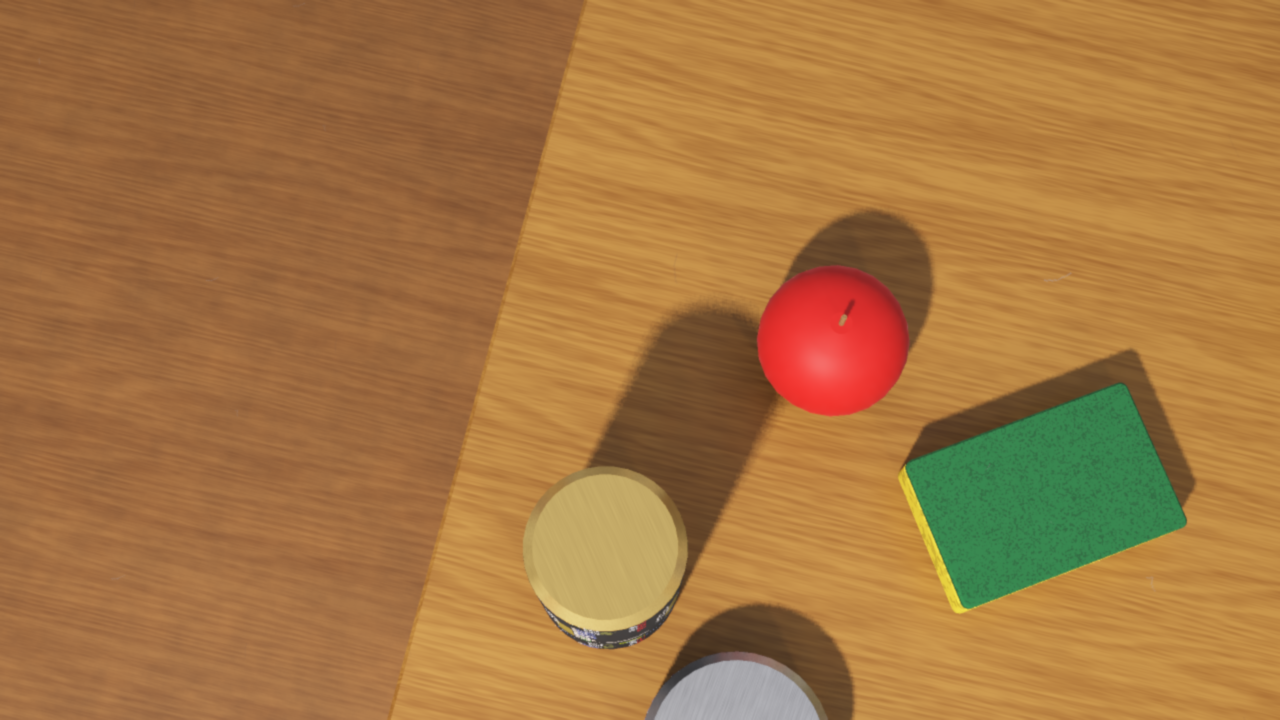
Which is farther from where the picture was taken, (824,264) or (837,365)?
(824,264)

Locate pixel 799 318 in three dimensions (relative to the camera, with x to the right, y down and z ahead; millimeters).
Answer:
(72, -19, 748)

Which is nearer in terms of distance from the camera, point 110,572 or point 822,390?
point 822,390

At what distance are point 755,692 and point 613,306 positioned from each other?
0.199 metres

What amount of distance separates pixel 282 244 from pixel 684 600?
102.0 cm

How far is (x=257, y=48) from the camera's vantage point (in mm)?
1745

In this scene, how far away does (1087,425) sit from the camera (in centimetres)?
77.1

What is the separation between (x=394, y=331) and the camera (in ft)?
5.496

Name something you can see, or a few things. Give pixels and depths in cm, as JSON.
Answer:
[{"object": "sponge", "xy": [1040, 497], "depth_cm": 76.3}]

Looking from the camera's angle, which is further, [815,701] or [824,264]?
[824,264]

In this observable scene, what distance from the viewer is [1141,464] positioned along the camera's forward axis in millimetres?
767

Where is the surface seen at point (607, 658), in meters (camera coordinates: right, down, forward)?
(-0.015, 0.138, 0.773)

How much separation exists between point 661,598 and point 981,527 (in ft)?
0.586

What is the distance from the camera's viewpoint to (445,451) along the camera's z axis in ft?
5.404

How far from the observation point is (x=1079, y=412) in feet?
2.533

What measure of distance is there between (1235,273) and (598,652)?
14.21 inches

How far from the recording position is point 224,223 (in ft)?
5.579

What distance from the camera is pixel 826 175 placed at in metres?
0.828
